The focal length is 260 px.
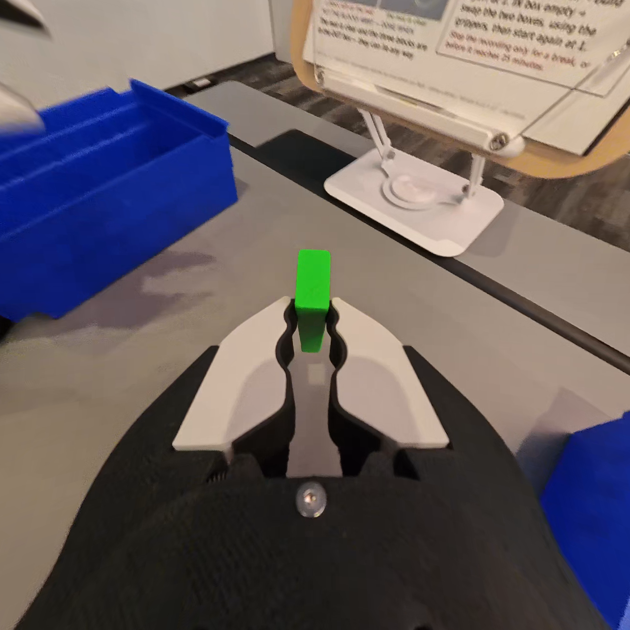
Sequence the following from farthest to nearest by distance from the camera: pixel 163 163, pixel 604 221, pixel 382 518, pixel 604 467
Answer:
1. pixel 604 221
2. pixel 163 163
3. pixel 604 467
4. pixel 382 518

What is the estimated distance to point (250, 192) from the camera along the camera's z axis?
15.90 inches

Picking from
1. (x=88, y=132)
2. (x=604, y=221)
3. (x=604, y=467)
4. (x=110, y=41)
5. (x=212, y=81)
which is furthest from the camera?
(x=212, y=81)

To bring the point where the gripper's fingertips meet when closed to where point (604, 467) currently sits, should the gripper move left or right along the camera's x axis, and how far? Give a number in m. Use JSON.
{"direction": "right", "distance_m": 0.184}

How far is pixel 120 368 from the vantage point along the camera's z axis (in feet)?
0.85

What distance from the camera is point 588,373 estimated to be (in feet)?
0.83

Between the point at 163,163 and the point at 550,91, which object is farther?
the point at 163,163

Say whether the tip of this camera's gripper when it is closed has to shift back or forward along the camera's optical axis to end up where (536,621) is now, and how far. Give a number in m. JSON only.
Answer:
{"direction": "back", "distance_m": 0.108}

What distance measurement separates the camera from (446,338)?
0.897ft

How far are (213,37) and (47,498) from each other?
3.41 m

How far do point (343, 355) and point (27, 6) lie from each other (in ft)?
0.63

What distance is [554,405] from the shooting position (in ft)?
0.78

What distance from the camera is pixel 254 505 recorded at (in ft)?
0.16

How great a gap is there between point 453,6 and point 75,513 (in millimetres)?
483

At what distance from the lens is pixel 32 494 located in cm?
20.8

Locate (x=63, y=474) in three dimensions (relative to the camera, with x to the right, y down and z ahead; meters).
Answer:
(-0.204, 0.129, 0.214)

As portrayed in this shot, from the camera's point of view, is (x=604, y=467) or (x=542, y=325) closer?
(x=604, y=467)

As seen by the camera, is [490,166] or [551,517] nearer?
[551,517]

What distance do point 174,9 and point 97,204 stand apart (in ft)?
9.92

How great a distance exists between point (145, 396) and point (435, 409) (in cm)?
26.3

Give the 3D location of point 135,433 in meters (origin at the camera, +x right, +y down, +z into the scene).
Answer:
(-0.045, 0.030, 0.066)

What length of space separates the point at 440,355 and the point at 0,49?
2944 mm

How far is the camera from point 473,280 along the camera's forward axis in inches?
12.27

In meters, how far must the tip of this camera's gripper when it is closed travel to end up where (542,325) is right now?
0.28

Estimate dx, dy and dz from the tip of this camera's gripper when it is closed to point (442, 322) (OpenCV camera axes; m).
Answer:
(0.138, 0.015, 0.138)

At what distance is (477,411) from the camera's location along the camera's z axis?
7.2cm

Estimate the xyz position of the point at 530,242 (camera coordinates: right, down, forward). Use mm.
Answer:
(279, -93, 342)
